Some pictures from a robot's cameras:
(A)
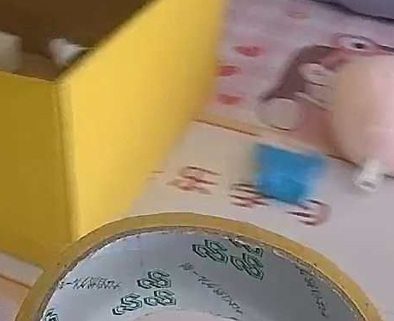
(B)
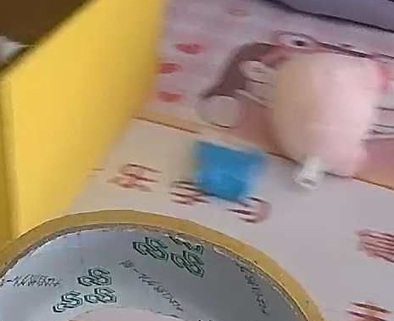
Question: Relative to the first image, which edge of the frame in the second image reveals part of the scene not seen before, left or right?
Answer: Right.

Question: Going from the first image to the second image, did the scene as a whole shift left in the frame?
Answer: Yes.

